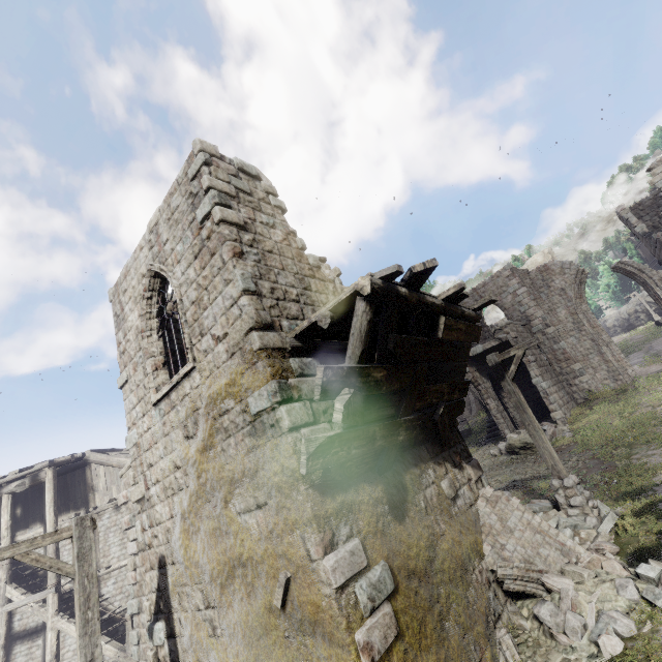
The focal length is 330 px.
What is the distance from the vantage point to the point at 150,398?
801 cm

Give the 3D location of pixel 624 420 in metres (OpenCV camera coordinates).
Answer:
(12.85, 3.92, 14.50)

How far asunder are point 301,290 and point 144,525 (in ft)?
21.9

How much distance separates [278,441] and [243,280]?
282cm

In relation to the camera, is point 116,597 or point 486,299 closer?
point 486,299

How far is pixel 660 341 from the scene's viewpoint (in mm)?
28047

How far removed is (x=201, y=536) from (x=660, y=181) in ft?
94.6

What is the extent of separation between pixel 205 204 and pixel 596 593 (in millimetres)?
10076

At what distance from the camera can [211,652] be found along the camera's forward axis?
5715 mm

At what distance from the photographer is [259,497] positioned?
518cm

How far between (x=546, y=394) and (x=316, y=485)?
1869cm

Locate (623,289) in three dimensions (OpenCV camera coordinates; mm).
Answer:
(59921, -8590, 67875)

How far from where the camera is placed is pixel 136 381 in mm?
8656

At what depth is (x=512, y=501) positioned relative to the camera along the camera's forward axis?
7.78m

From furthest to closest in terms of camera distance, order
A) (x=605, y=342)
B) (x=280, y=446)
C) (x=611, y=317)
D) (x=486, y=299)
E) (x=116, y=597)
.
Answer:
(x=611, y=317), (x=605, y=342), (x=116, y=597), (x=486, y=299), (x=280, y=446)

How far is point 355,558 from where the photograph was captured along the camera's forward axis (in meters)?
4.55

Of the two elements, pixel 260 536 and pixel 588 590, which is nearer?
pixel 260 536

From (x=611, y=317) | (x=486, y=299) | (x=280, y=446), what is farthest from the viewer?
(x=611, y=317)

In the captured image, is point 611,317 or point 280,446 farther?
point 611,317

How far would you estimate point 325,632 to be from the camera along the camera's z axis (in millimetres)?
4168

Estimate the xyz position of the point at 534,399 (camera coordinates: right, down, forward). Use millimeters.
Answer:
(14517, 4913, 23641)

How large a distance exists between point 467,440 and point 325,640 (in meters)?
35.6

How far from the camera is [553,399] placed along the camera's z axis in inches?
723
